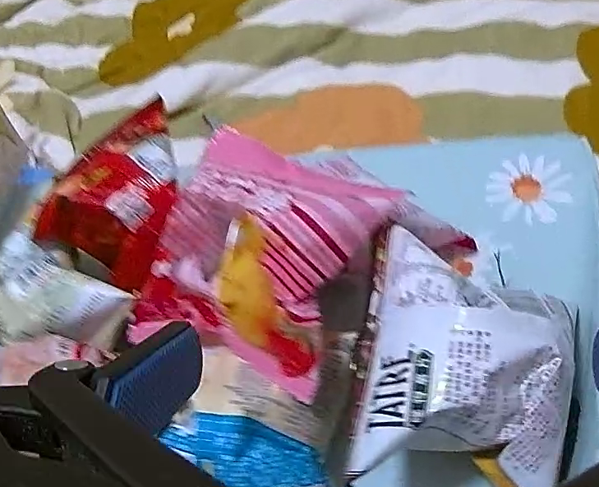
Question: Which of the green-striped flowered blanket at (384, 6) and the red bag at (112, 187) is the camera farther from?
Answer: From the camera's viewpoint, the farther of the green-striped flowered blanket at (384, 6) and the red bag at (112, 187) is the green-striped flowered blanket.

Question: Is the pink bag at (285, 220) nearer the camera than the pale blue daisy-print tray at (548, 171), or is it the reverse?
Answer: From the camera's viewpoint, the closer of the pink bag at (285, 220) and the pale blue daisy-print tray at (548, 171) is the pink bag.

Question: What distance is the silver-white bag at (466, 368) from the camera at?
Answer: From the look of it, the silver-white bag at (466, 368) is 216 millimetres from the camera.

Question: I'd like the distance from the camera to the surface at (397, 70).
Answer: The surface at (397, 70) lies at roughly 719 millimetres from the camera.

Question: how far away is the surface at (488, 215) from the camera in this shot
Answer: The distance from the camera to the surface at (488, 215) comes out to 348 millimetres.

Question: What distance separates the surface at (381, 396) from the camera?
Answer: From where the picture was taken, the surface at (381, 396) is about 225 millimetres away.

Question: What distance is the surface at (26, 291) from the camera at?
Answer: The surface at (26, 291) has a depth from the camera of 308 millimetres.

